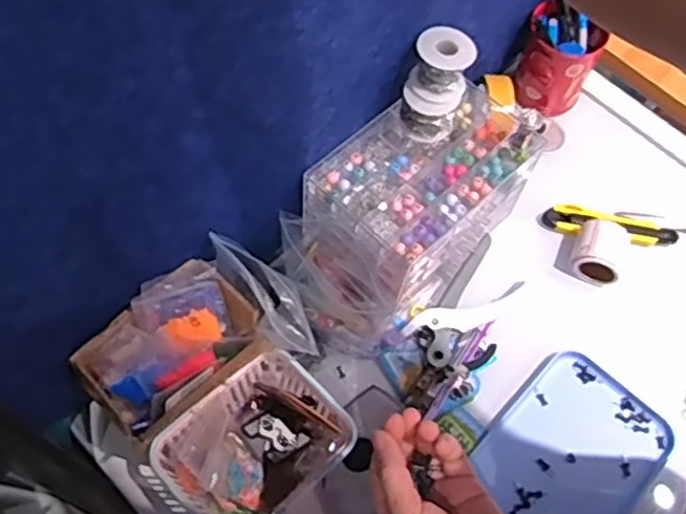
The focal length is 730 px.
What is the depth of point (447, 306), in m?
0.765
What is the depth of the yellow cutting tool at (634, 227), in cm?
85.5
